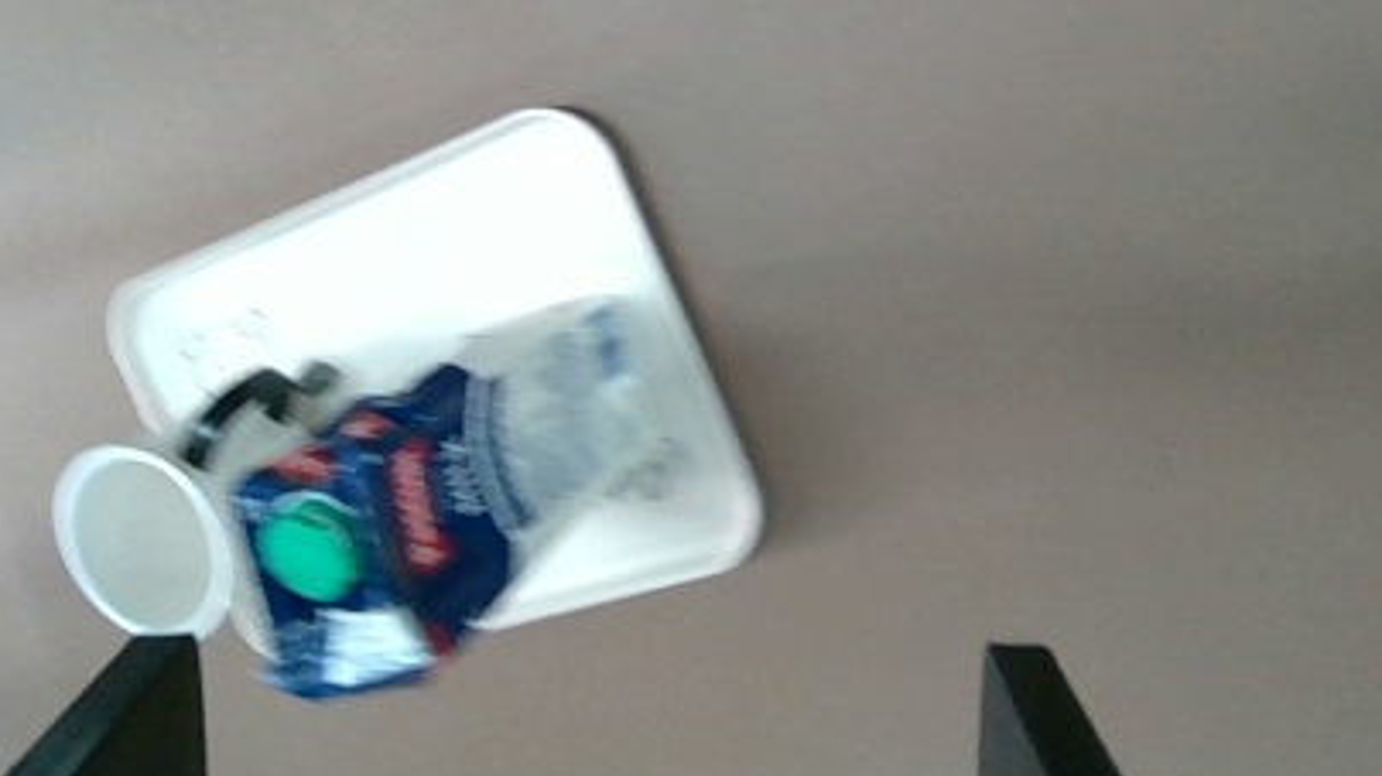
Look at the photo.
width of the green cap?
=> 3.2 centimeters.
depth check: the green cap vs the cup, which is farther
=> The cup.
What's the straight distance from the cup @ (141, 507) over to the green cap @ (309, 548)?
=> 27.2 centimeters.
